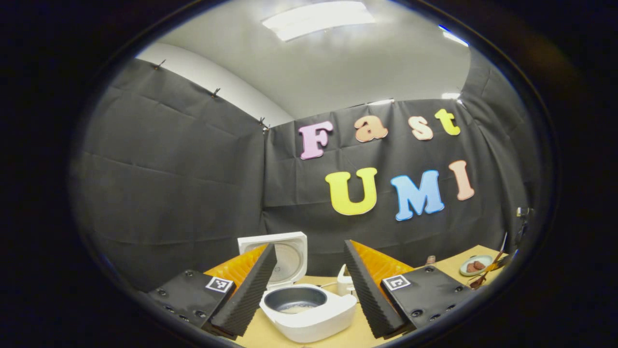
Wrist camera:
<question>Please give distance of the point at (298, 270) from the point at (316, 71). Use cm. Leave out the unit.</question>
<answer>289</answer>
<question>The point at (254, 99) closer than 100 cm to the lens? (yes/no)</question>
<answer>no</answer>
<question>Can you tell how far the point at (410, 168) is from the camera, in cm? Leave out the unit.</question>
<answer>89</answer>
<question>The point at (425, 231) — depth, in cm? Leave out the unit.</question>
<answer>73</answer>
